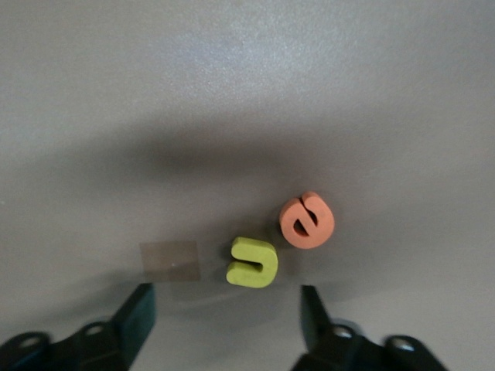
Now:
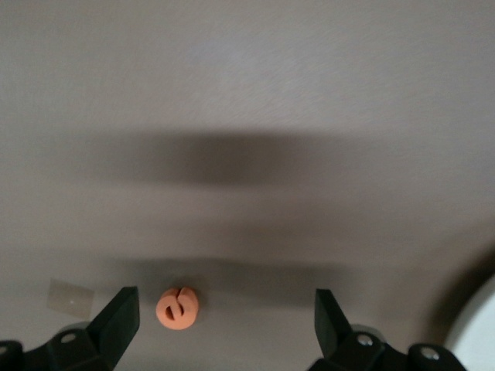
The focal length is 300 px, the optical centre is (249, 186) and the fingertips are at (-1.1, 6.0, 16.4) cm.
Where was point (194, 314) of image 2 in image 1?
[331, 221]
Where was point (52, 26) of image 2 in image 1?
out of view
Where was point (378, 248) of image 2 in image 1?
out of view
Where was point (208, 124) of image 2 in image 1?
out of view
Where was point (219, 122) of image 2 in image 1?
out of view
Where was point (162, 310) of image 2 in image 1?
[290, 227]
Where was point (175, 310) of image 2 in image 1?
[306, 221]
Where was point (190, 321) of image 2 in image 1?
[329, 231]
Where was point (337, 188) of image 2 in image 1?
out of view
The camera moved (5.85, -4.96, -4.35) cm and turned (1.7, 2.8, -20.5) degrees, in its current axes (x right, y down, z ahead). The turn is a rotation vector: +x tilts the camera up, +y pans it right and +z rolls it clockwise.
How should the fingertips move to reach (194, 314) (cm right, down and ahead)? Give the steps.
Match in image 1: (331, 221)
Lens distortion: small
Corrected for the turn = (331, 221) rotated by (-1.7, -2.8, 20.5) degrees = (297, 253)
Parallax in x = 297 - 194 = 103 px
Pixels from centre = 297 - 249 = 48 px
Depth = (focal length · move right - pixels from centre · move ahead) / parallax = (300 · 5.85 - 48 · (-4.35)) / 103 = (1755 - (-208.8)) / 103 = 1963.8 / 103 = 19.1 cm
Right of the camera = (x - centre x) · depth / focal length = (194 - 249) · 19.1 / 300 = -3.5 cm
Down from the camera = (y - centre y) · depth / focal length = (314 - 186) · 19.1 / 300 = 8.1 cm
From the fingertips = (right, down, depth) - fingertips = (-3.5, 8.1, 19.1) - (-1.1, 6.0, 16.4) = (-2.4, 2.1, 2.7) cm
Would closing now pinch that exact spot? no
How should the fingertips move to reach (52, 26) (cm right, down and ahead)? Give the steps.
Match in image 1: out of view, so can't triangulate
Estimated depth ≈ 16.2 cm
Right of the camera ≈ -10.8 cm
Down from the camera ≈ -8.8 cm
From the fingertips = (right, down, depth) - fingertips = (-10.8, -8.8, 16.2) - (-1.1, 6.0, 16.4) = (-9.7, -14.8, -0.2) cm
Would closing now pinch that exact spot? no
